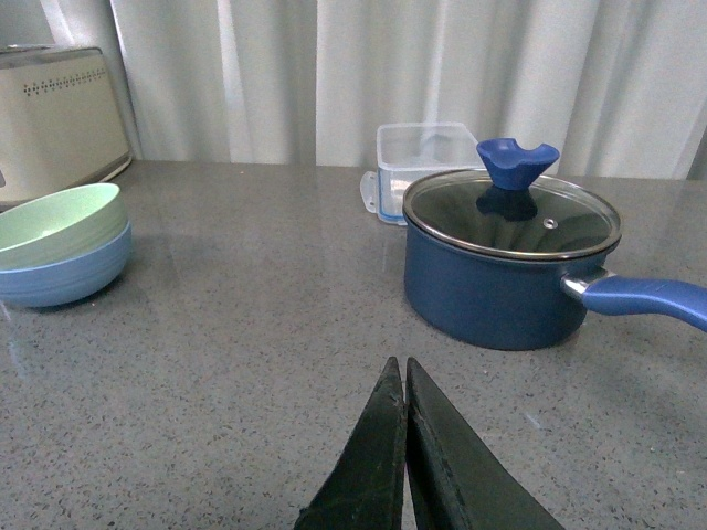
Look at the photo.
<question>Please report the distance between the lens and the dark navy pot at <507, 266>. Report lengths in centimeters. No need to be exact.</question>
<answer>29cm</answer>
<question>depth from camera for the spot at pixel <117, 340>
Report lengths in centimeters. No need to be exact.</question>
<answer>35cm</answer>
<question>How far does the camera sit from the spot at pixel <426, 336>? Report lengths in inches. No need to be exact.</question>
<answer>14in</answer>
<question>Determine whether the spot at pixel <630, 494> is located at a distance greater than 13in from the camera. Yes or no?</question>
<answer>No</answer>
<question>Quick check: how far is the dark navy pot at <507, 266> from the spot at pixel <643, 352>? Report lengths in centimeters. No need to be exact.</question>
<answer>15cm</answer>
